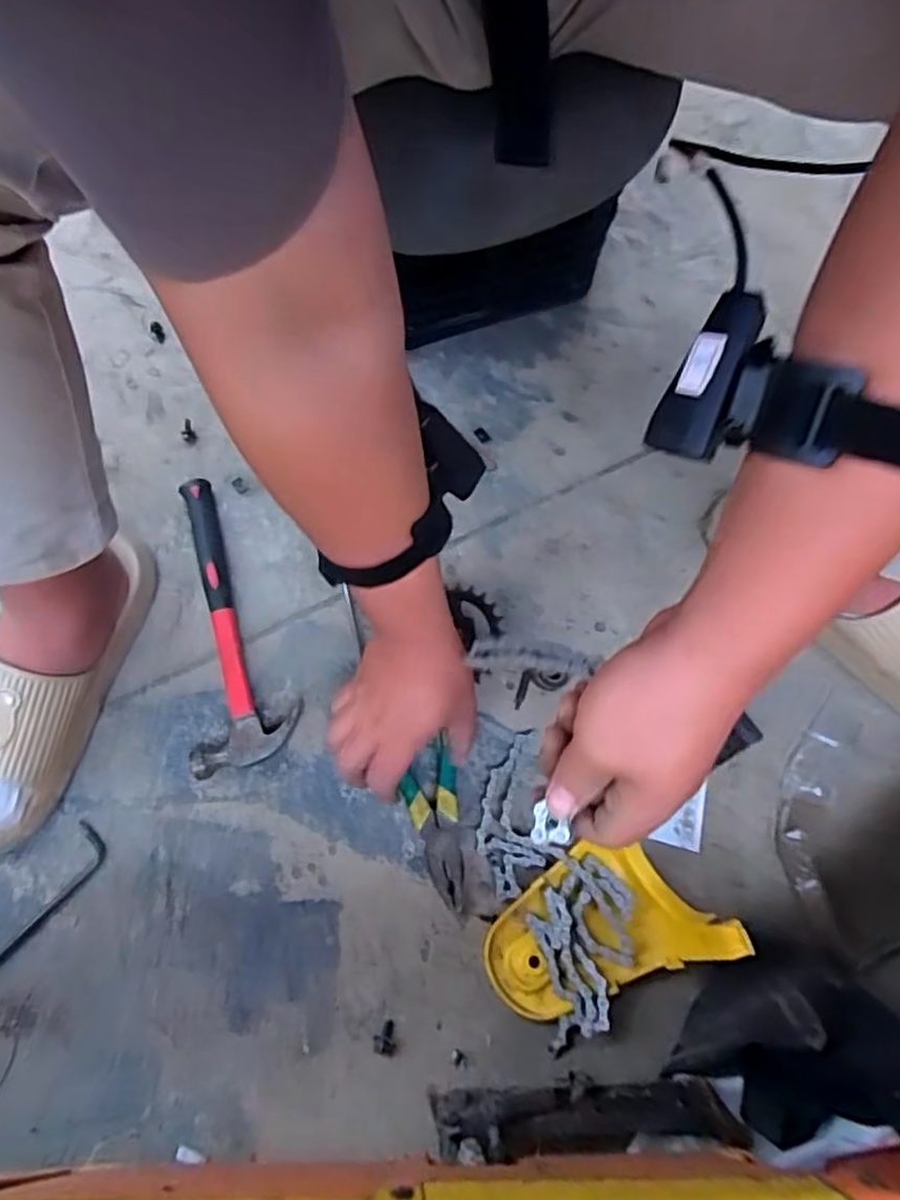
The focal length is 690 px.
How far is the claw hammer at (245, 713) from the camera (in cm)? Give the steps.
Edge pixels: (198, 479), (209, 777)
Physical span across the line of sight ≈ 27.5 cm
Span in pixels = √((209 - 198)² + (777 - 479)²) = 298 px
Distance from the camera = focal length · physical span / span in pixels = 690 · 27.5 / 298 = 63.7 cm
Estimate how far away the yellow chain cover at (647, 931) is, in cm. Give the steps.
Edge pixels: (498, 997), (736, 919)
Physical span across the line of sight ≈ 18.1 cm
Span in pixels = √((736 - 498)² + (997 - 919)²) = 250 px
Distance from the camera = focal length · physical span / span in pixels = 690 · 18.1 / 250 = 50.0 cm
